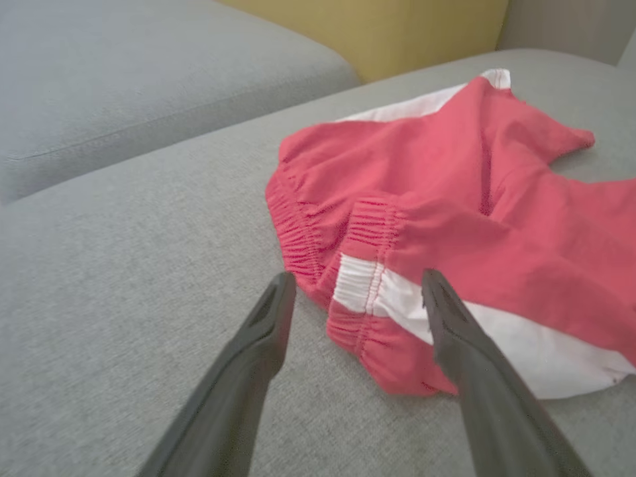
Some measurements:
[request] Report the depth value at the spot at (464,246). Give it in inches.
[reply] 4.8 in.
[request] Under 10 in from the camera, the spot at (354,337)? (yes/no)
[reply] Yes.
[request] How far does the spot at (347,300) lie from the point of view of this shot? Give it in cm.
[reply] 12.4 cm.
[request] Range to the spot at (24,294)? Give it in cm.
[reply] 18.8 cm.
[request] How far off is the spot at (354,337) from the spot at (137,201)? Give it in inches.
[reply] 7.6 in.
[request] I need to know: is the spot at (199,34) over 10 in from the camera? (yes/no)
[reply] Yes.
